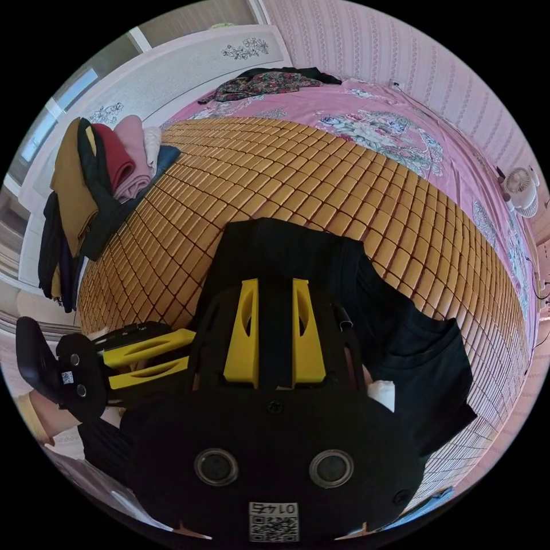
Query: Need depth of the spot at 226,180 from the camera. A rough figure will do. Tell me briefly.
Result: The spot at 226,180 sits about 253 mm away.
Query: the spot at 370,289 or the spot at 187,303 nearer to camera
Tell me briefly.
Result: The spot at 370,289, it seems.
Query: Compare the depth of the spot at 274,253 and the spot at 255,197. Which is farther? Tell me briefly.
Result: The spot at 255,197 is further away.
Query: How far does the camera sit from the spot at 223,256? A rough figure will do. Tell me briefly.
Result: Approximately 212 mm.
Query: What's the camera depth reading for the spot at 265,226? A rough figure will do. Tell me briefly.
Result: It's about 208 mm away.
